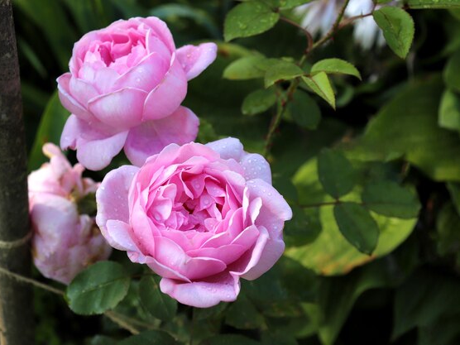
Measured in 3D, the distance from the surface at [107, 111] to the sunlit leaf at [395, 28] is 16.0 centimeters.
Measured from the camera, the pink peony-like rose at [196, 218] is 50.7 centimeters away.
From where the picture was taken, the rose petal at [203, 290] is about 47.8 centimeters away.
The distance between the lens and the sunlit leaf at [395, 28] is 54.6 centimeters.
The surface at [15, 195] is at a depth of 60.1 centimeters.
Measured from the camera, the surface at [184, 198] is 51.0 centimeters away.
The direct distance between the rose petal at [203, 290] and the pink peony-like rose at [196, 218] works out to 4.4 centimeters.
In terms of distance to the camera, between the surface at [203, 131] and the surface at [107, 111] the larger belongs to the surface at [203, 131].
